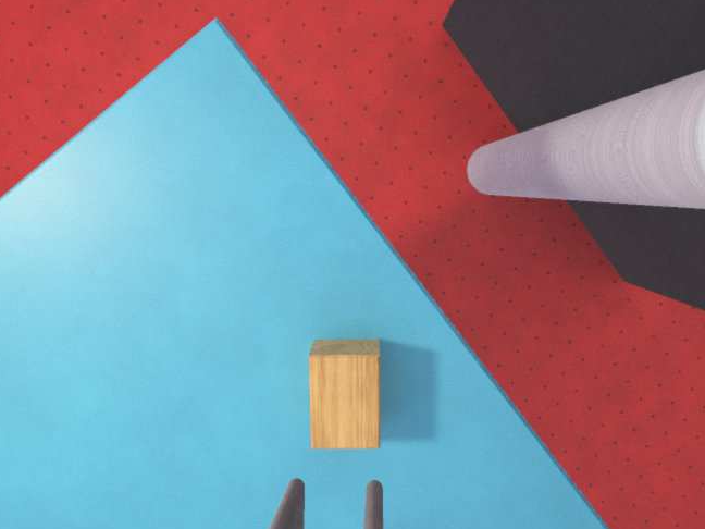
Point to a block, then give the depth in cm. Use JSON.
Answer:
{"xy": [345, 394], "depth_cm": 31.5}

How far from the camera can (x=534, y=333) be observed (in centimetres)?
105.2

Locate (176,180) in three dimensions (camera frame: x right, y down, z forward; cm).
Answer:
(-10.3, -4.9, 33.6)

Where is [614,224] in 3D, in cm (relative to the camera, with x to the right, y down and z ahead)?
(41.0, -6.2, 88.0)

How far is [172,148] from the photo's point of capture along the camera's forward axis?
33.3cm

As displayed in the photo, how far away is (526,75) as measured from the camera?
2.608 ft

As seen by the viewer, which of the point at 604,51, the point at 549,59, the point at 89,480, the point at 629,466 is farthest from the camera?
the point at 629,466

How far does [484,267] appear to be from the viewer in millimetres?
1037

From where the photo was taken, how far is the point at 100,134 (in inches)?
13.12

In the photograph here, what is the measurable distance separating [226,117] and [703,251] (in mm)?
601

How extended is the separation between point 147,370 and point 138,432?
4.1cm

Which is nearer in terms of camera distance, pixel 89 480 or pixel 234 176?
pixel 234 176

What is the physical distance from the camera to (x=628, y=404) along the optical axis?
106.6 cm

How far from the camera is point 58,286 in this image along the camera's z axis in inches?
13.62

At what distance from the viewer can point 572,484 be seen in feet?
1.173

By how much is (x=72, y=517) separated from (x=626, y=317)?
96.9 centimetres

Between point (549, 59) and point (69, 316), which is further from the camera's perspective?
point (549, 59)

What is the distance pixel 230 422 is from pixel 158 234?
12.4 cm
